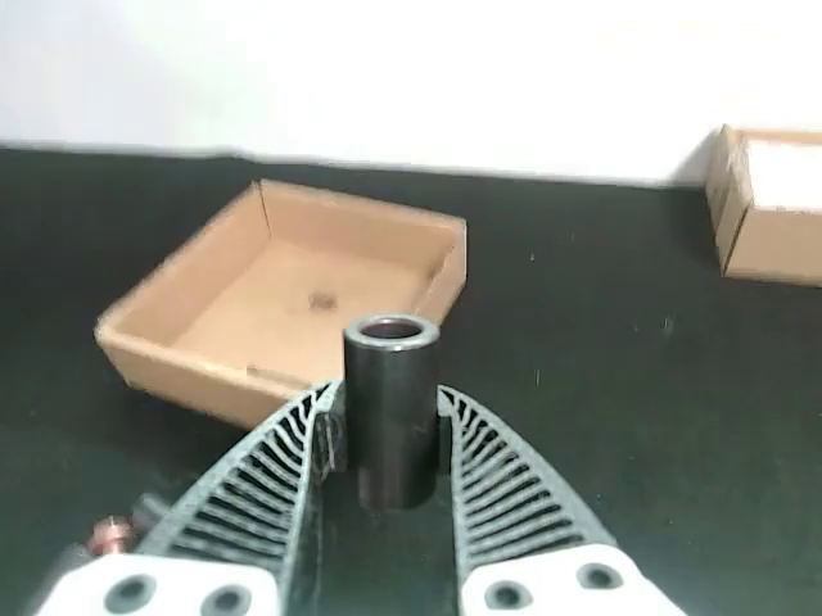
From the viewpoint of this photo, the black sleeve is 0.112 meters away.
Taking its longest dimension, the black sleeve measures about 0.041 meters.
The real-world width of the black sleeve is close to 0.019 meters.
